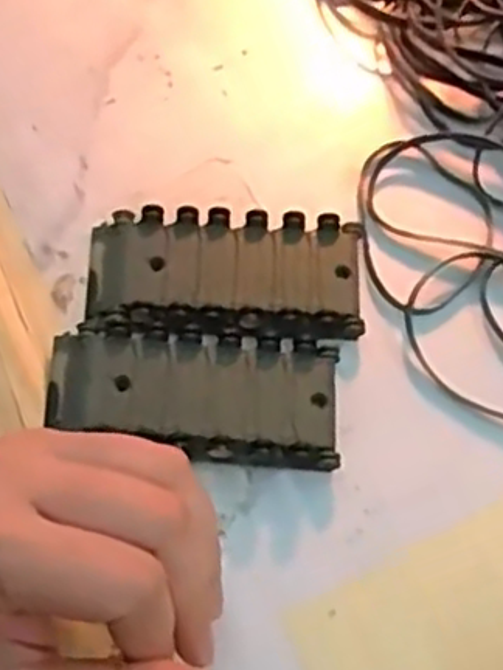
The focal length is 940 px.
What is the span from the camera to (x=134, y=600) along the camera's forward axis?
224 millimetres

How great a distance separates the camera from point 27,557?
0.727ft

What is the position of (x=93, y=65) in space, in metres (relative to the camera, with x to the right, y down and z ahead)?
(-0.064, -0.109, 0.382)

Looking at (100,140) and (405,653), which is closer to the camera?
(405,653)

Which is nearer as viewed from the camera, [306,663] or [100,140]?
[306,663]

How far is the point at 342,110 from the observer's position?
38.2cm

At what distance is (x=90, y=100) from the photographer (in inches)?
14.70

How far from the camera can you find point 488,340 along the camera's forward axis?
343 mm

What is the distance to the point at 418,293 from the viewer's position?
13.49 inches

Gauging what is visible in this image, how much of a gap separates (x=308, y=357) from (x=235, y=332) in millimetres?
26

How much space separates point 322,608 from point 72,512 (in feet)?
0.346

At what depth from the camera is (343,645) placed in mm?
297

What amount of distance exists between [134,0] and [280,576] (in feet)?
0.809

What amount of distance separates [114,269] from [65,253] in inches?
0.92

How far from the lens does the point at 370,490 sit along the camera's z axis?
1.039 feet

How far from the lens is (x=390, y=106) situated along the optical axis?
38.7 cm

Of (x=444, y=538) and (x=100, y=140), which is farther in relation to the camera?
(x=100, y=140)

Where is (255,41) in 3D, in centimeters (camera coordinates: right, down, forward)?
(0.1, -12.0, 39.1)

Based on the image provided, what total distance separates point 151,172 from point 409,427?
13.7 cm

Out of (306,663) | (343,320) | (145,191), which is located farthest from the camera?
(145,191)

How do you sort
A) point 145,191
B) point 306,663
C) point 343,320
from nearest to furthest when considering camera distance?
point 306,663
point 343,320
point 145,191

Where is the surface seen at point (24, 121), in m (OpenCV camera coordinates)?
(-0.090, -0.084, 0.369)

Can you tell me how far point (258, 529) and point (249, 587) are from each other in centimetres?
1.9
